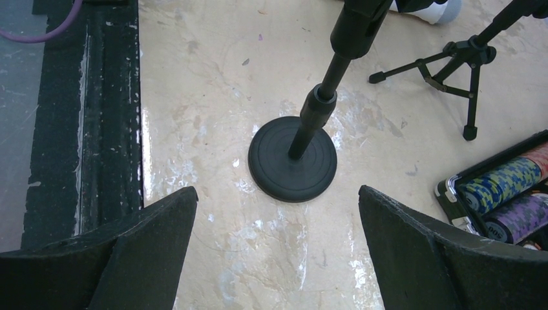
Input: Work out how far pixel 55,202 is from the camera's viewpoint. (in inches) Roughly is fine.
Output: About 11 inches
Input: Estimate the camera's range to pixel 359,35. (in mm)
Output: About 146 millimetres
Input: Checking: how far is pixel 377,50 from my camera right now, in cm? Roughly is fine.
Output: About 43 centimetres
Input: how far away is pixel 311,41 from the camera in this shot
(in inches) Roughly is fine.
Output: About 17 inches
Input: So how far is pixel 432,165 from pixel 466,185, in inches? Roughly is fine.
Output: About 2 inches
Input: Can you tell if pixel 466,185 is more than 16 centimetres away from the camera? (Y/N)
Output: Y
